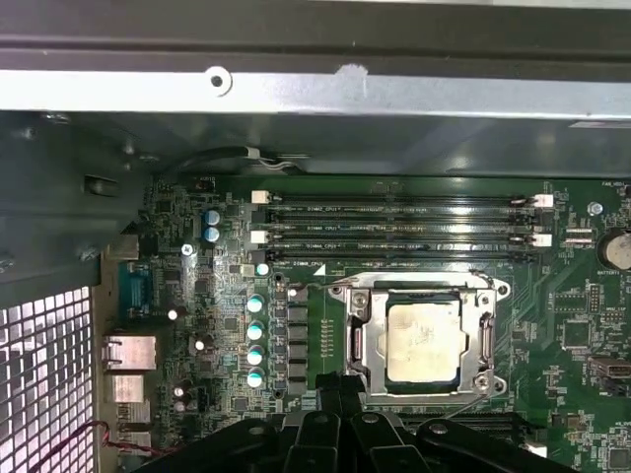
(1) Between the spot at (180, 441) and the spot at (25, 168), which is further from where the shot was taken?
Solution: It would be the spot at (180, 441).
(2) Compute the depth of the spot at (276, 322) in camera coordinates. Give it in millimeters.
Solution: Depth: 222 millimeters.
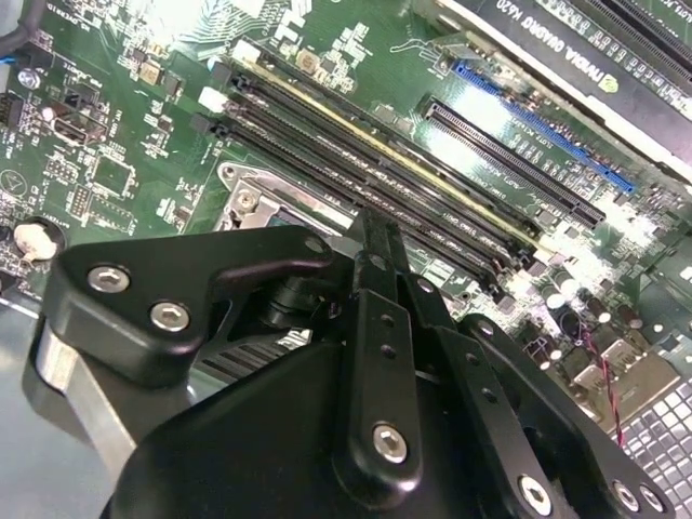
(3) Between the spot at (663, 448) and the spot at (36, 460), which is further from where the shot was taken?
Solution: It would be the spot at (36, 460).
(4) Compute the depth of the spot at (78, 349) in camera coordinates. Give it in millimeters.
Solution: Depth: 69 millimeters.
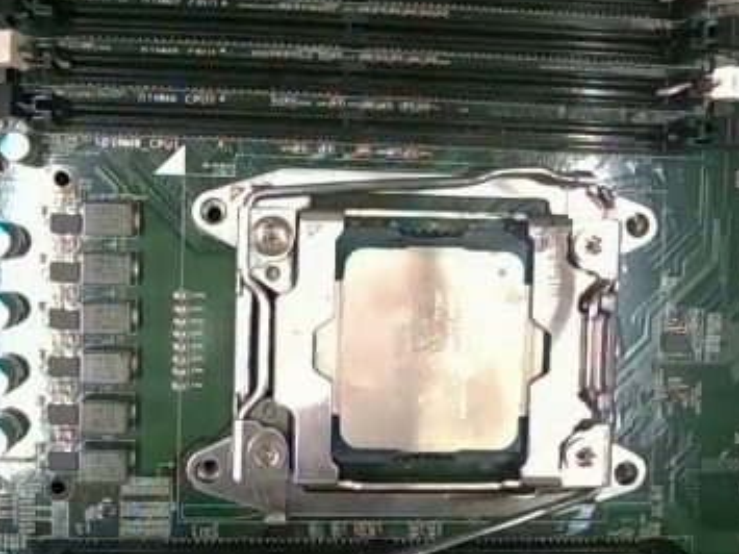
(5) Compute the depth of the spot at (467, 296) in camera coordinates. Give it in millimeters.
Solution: Depth: 179 millimeters.
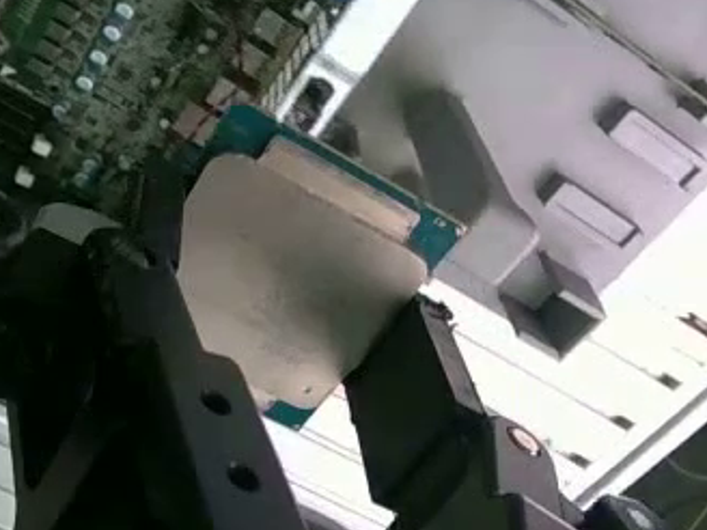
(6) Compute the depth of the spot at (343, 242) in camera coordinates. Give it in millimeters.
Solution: Depth: 141 millimeters.
